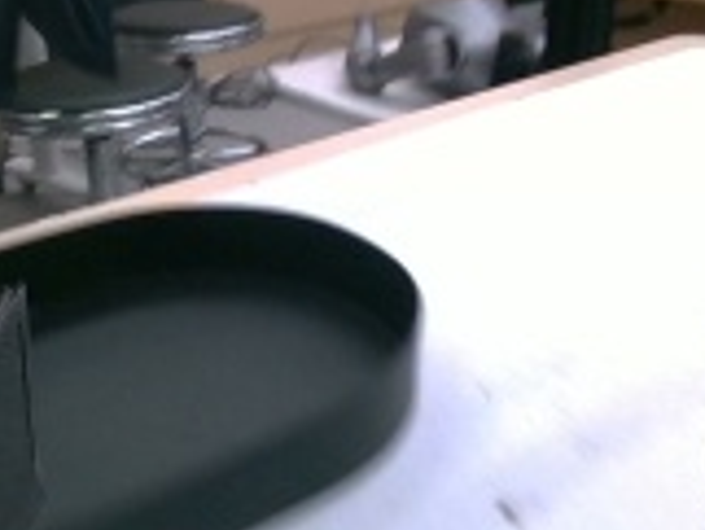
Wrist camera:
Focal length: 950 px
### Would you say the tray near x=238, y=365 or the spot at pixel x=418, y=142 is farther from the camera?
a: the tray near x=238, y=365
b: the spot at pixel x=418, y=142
b

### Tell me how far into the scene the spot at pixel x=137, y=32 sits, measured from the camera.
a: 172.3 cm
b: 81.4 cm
a

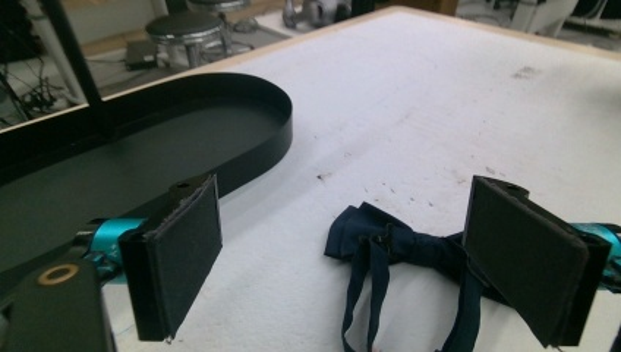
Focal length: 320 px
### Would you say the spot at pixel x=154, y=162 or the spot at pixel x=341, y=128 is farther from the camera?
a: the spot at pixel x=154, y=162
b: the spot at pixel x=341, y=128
b

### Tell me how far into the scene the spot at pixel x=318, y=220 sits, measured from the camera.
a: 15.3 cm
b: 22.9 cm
b

